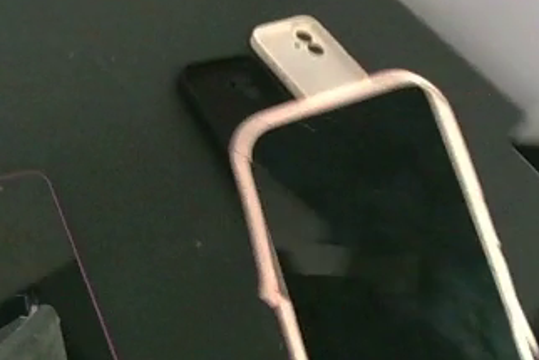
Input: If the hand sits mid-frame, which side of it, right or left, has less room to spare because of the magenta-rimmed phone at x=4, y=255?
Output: left
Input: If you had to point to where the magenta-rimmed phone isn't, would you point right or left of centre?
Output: right
